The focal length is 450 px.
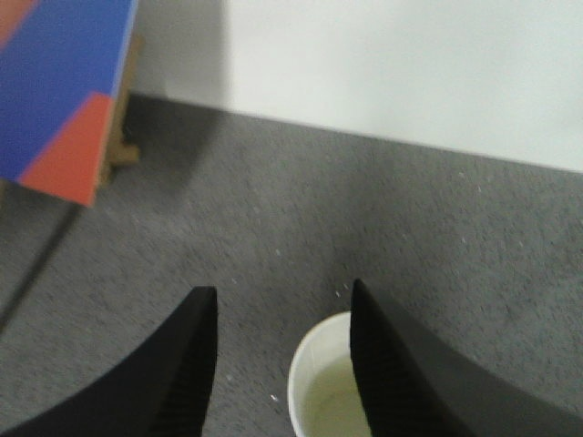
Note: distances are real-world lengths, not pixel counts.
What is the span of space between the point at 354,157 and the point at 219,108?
0.601 feet

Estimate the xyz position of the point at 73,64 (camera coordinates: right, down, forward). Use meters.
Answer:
(-0.141, -0.088, 0.302)

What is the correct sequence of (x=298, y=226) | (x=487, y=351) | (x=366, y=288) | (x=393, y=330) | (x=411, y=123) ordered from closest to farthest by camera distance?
(x=393, y=330), (x=366, y=288), (x=487, y=351), (x=298, y=226), (x=411, y=123)

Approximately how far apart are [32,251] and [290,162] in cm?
27.6

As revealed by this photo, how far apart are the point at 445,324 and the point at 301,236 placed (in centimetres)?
15.1

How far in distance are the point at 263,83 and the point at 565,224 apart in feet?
1.118

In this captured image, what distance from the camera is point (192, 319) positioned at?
9.5 cm

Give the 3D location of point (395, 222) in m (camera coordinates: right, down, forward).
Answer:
(0.111, 0.026, 0.451)

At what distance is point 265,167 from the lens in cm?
50.1

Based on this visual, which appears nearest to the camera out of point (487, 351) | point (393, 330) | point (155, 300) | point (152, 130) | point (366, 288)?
point (393, 330)

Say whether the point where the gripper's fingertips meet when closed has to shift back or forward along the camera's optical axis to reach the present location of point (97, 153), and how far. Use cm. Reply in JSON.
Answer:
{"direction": "forward", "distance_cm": 18.0}

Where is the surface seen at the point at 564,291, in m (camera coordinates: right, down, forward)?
(0.247, 0.085, 0.401)

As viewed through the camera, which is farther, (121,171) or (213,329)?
(121,171)

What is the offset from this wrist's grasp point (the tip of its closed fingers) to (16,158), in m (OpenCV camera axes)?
(-0.183, -0.056, 0.190)

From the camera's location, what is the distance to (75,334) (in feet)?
1.278

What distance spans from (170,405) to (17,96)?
30.4 centimetres

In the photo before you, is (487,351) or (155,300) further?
(155,300)

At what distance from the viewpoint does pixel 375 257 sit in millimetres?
428

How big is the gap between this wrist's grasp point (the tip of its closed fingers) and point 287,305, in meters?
0.286

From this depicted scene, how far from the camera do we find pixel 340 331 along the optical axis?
10.21 inches

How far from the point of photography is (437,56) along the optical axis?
0.418 metres

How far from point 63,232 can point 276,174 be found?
0.225m

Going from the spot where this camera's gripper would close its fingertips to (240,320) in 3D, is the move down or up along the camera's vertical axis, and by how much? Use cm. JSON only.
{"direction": "down", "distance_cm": 7.8}

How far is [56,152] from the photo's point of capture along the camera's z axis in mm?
305

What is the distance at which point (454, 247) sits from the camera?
17.00 inches

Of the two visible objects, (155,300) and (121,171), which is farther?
(121,171)

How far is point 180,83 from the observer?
552 millimetres
